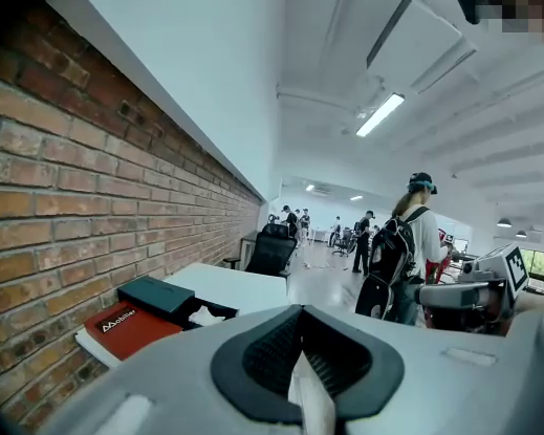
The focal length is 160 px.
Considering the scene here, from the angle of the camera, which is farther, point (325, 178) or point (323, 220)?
point (323, 220)

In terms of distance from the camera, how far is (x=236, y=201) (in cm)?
175.4

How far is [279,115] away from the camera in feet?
8.388

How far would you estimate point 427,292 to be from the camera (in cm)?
12.5

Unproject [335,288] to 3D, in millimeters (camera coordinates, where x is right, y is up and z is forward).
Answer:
(1148, -1309, 2553)

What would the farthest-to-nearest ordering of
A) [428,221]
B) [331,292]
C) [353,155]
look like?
[353,155] > [331,292] > [428,221]

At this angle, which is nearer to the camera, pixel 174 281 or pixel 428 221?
pixel 174 281

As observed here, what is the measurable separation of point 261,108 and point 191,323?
1.683m

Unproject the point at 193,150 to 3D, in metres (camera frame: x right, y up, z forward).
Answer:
(-0.421, 0.356, 0.791)

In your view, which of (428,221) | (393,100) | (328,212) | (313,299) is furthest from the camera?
(328,212)

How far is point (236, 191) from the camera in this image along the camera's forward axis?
1.681m

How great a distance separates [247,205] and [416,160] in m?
4.305

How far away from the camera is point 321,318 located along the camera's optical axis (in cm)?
7.9

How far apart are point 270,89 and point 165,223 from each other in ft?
5.651

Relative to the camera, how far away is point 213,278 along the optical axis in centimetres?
81.5

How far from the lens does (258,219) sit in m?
3.553

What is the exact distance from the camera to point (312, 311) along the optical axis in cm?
9.0

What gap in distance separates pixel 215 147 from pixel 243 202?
1.312 m

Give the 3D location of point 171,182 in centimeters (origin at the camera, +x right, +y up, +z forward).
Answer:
(-46.3, 16.2, 68.1)

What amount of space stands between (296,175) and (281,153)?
58.8 centimetres

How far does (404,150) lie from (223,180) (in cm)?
427.8

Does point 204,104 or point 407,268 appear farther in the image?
point 407,268

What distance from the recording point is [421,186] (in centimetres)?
87.3
